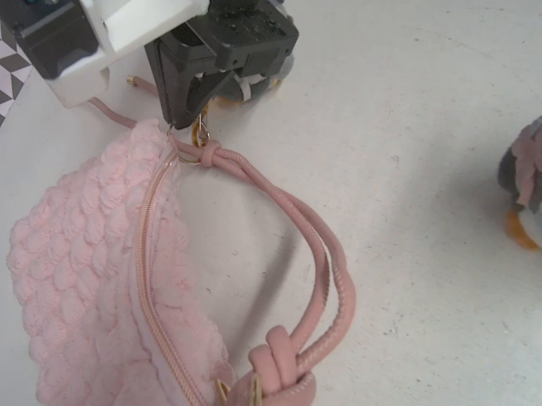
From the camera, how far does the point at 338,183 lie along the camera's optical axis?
254 mm

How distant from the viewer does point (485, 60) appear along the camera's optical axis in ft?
0.85

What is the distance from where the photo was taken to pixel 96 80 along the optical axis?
163mm

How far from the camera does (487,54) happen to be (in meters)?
0.26

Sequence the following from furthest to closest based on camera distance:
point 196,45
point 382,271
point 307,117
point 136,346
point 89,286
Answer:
point 307,117 > point 382,271 > point 196,45 > point 89,286 > point 136,346

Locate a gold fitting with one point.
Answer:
[253, 401]

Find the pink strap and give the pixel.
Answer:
(332, 272)

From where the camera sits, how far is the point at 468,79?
0.845ft

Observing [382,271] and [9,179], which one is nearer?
[382,271]

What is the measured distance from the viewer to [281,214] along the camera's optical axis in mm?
259

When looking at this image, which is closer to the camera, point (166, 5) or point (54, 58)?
point (54, 58)

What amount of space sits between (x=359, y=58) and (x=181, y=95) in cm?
14.3

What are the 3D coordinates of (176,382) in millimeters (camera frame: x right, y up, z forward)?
(-33, -59, 113)

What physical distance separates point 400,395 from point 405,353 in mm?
22

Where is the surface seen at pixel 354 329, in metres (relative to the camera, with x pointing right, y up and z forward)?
(0.051, -0.076, 0.224)

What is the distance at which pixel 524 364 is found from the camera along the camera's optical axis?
202 millimetres

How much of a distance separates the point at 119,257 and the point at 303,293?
0.420ft

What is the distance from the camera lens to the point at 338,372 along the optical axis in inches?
8.60

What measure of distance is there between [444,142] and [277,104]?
11.9cm
